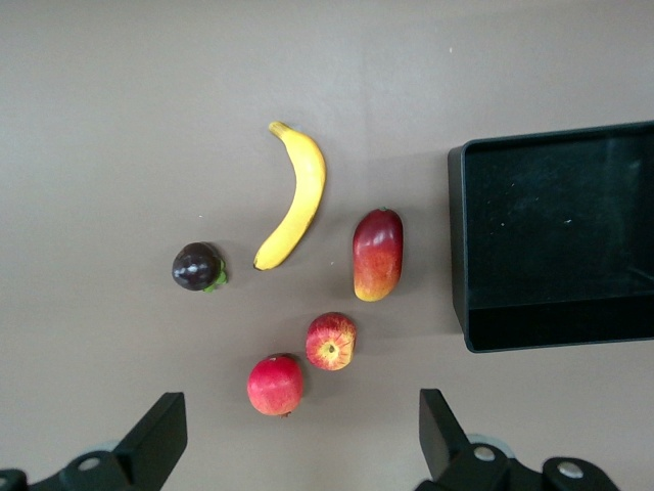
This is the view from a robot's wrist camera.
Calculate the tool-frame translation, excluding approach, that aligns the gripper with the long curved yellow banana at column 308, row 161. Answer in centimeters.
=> To line the gripper up with the long curved yellow banana at column 308, row 161 in its own frame, it should move 1.7 cm to the left and 14.2 cm up.
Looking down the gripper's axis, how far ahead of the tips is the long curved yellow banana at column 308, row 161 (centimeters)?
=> The long curved yellow banana at column 308, row 161: 33.1 cm.
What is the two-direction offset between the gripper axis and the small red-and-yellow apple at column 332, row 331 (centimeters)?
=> Shift 1.3 cm to the right and 7.3 cm down.
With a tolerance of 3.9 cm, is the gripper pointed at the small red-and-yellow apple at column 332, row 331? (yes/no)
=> no
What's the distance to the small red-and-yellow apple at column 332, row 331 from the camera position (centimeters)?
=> 50.8 cm from the camera.
